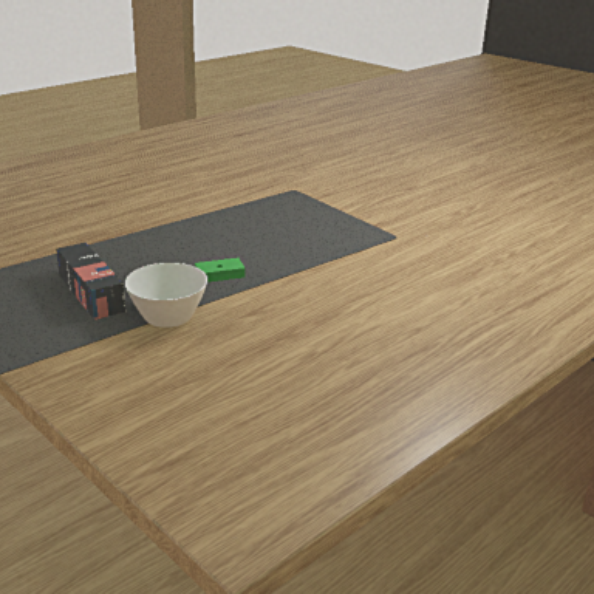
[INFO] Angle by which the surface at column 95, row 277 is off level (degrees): 1 deg
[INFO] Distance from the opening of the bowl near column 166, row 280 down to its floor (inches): 1.8 inches
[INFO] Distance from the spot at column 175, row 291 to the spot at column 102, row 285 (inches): 3.8 inches
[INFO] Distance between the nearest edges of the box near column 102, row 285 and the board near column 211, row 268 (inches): 4.7 inches
